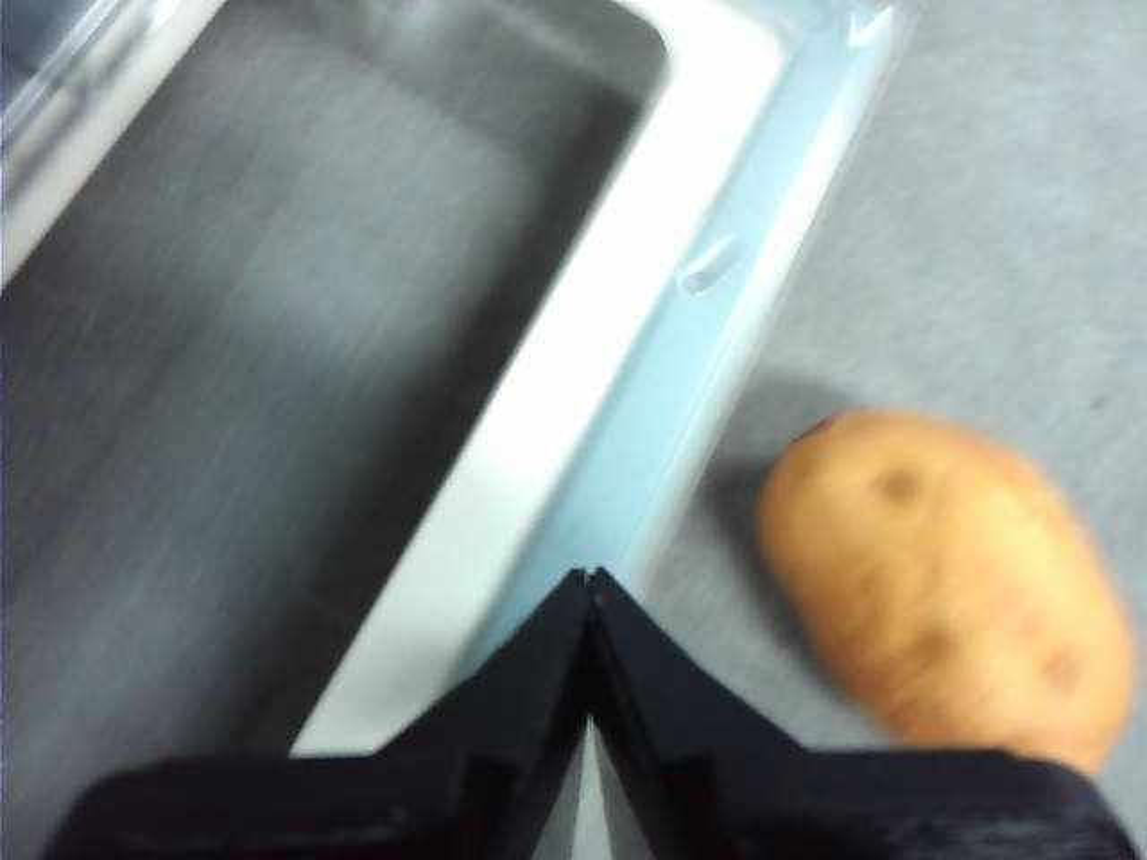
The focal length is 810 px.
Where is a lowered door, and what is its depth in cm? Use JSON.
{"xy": [267, 359], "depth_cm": 19.4}
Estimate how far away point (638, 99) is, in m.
0.222
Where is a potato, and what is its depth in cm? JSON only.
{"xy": [943, 581], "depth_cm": 17.5}
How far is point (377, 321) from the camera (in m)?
0.200
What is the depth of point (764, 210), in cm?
18.3
